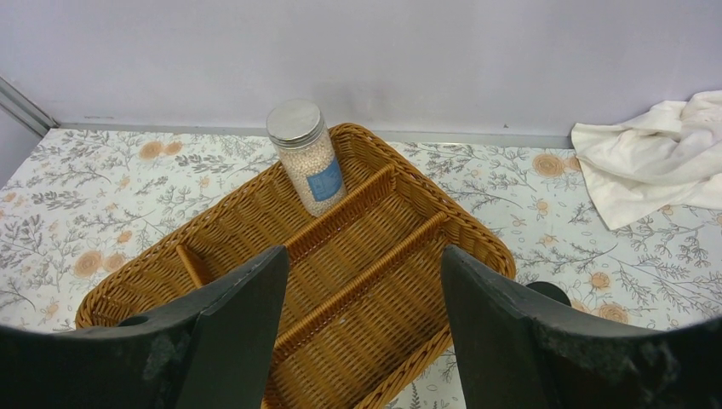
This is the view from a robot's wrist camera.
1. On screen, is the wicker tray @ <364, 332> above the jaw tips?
no
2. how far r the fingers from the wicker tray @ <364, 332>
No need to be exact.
11 in
